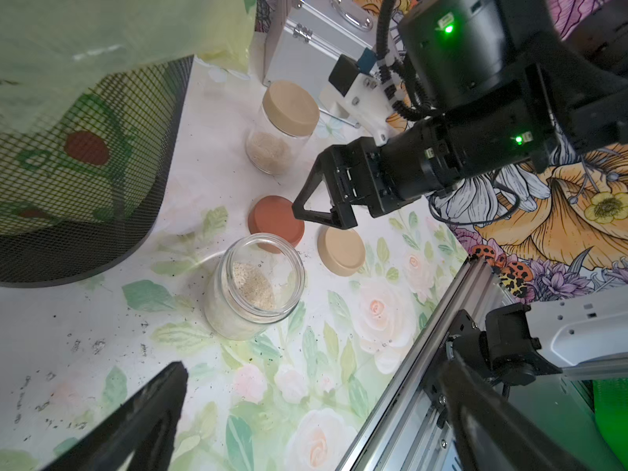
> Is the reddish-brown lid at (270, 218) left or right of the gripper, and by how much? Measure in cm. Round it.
Left 7 cm
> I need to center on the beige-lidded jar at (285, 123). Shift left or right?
Left
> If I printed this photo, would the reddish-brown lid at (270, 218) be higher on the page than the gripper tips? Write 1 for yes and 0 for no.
1
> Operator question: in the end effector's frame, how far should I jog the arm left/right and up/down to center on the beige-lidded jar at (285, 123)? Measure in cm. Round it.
Left 4 cm, then up 4 cm
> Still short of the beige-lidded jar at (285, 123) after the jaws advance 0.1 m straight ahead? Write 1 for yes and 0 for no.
1
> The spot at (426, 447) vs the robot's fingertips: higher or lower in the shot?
Lower
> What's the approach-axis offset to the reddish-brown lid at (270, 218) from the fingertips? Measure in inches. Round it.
11 in
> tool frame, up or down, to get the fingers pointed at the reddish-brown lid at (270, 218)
Down
